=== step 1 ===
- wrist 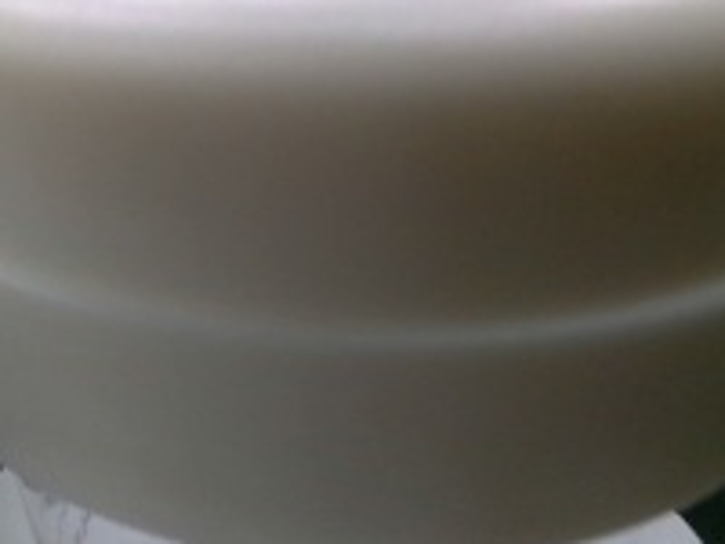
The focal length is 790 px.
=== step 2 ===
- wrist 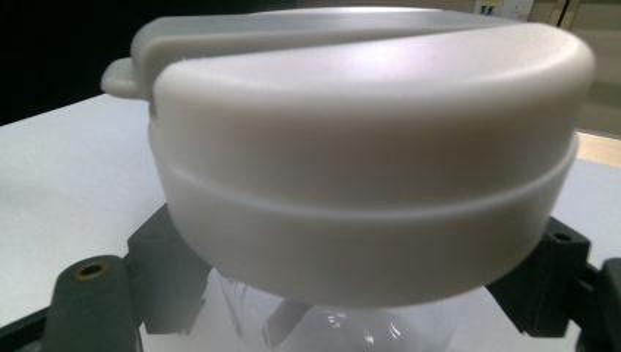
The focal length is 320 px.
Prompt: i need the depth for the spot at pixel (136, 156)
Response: 27.3 cm.

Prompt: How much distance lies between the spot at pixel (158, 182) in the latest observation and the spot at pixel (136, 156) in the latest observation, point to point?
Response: 5.4 cm.

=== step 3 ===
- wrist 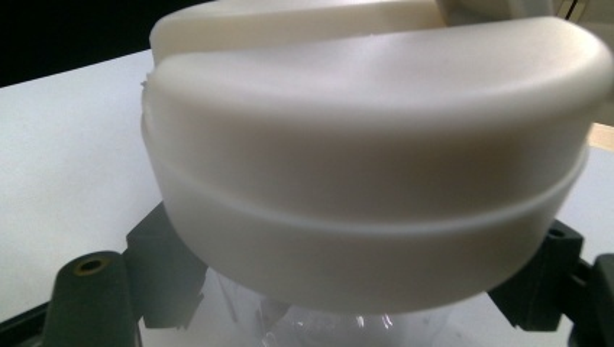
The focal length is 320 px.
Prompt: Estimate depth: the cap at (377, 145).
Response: 4.9 cm.

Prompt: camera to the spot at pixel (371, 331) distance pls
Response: 11.3 cm.

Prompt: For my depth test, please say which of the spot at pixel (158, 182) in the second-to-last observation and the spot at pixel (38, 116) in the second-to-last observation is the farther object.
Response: The spot at pixel (38, 116) in the second-to-last observation.

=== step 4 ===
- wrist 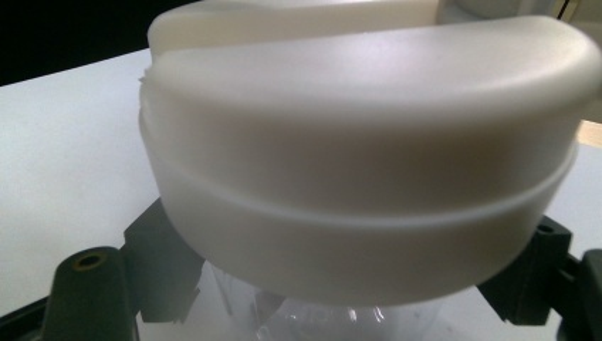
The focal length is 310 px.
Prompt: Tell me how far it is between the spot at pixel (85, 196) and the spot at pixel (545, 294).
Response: 22.2 cm.

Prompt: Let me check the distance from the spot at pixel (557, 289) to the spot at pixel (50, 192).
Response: 24.6 cm.

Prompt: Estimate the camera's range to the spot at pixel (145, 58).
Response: 40.3 cm.

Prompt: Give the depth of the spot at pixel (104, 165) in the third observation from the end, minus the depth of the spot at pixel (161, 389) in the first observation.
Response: 21.1 cm.

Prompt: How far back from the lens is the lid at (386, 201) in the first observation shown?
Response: 4.7 cm.

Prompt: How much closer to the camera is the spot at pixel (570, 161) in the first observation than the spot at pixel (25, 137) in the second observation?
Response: 26.4 cm.

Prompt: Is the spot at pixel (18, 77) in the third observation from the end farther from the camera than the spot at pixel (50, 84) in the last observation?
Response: Yes.

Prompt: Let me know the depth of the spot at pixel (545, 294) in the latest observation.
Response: 7.2 cm.

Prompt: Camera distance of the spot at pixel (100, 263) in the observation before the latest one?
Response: 6.2 cm.

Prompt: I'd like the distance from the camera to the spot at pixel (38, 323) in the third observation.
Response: 6.0 cm.

